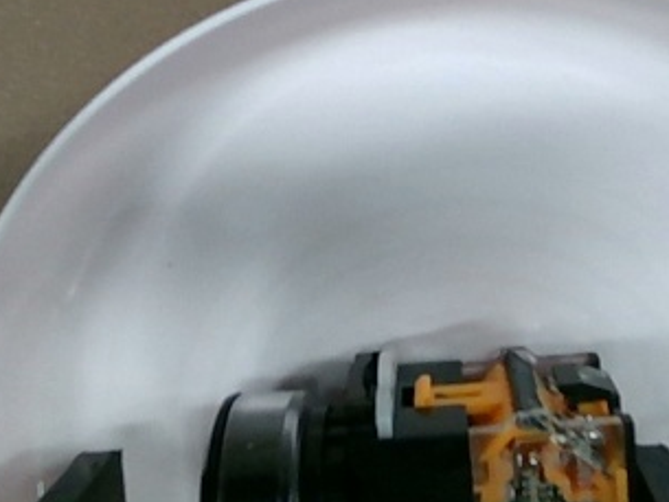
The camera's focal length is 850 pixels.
Can you measure the point at (12, 461) to the point at (567, 167)?
1) 26 cm
2) 17 cm
3) 7 cm
4) 11 cm
4) 11 cm
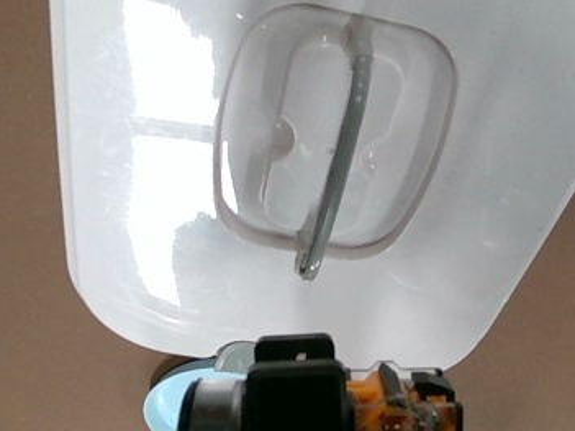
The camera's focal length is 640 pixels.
Can you measure the point at (140, 397) to the point at (58, 220)?
1) 39 cm
2) 16 cm
3) 25 cm
4) 10 cm
3) 25 cm
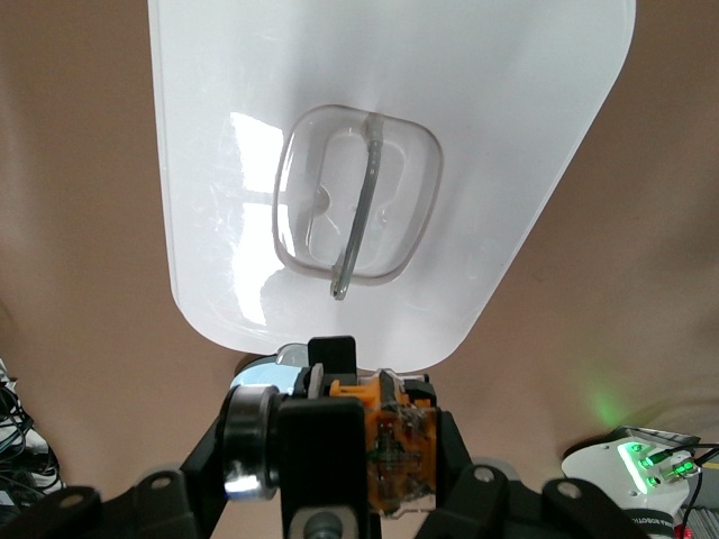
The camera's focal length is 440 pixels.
Can you measure the orange switch at (394, 450) to the point at (528, 468)?
1) 24 cm
2) 13 cm
3) 46 cm
4) 88 cm
4) 88 cm
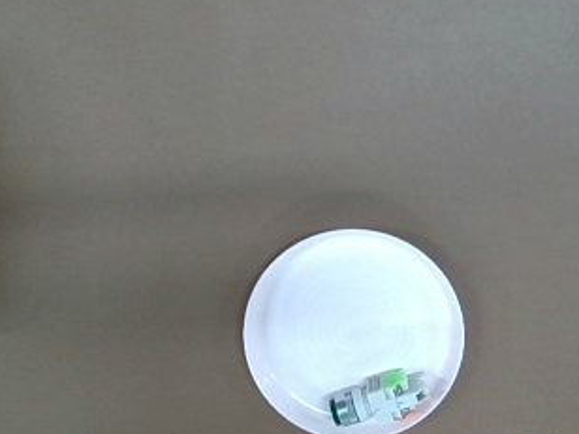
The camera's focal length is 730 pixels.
Can you measure the white plate at (352, 331) to the point at (15, 237)?
1) 30 cm
2) 66 cm
3) 143 cm
4) 312 cm
1) 30 cm
